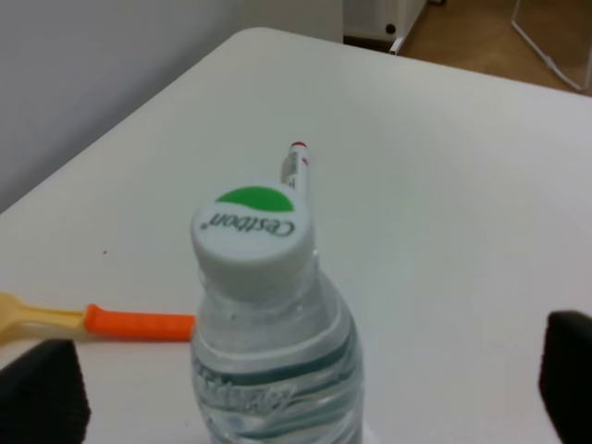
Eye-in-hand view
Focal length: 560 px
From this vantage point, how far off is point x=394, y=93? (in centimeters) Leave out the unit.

47.4

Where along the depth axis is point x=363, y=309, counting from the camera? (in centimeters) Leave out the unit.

30.6

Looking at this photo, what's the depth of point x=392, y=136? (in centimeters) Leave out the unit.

42.8

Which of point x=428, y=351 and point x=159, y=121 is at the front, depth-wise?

point x=428, y=351

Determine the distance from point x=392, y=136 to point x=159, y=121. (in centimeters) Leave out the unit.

18.9

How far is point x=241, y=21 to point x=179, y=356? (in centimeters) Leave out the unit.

46.4

